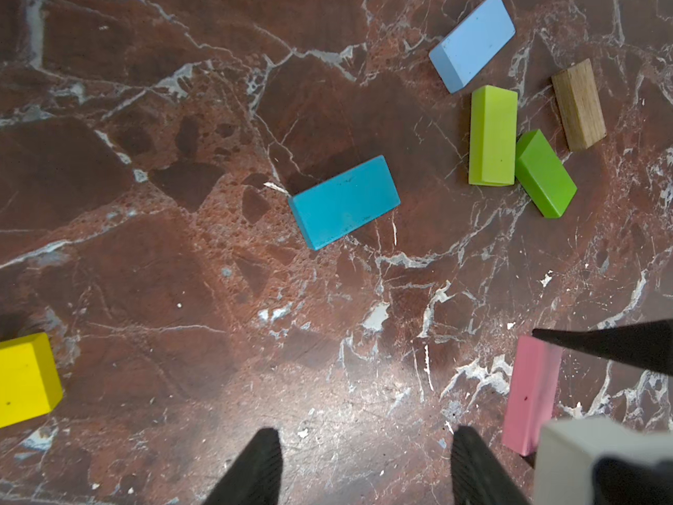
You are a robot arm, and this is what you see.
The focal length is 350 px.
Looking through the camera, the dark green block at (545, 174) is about 0.25 m away.
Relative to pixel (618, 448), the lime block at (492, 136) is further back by 0.14 m.
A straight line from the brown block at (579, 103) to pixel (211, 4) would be 0.26 m long.
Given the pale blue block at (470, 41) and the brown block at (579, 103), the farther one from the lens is the brown block.
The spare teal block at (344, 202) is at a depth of 0.20 m.
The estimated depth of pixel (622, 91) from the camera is 0.29 m.
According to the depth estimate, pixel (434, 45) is 0.23 m from the camera.
